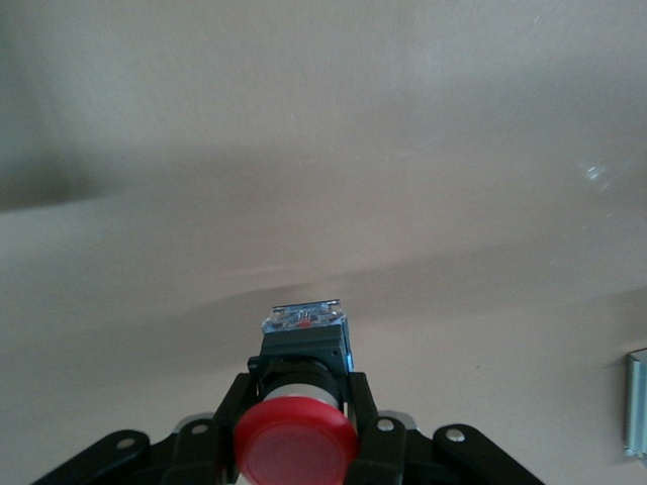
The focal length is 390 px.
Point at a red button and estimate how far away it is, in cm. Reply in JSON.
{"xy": [290, 440], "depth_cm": 11.1}
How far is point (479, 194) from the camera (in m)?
0.215
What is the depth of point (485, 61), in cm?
19.2
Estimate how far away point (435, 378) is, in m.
0.256
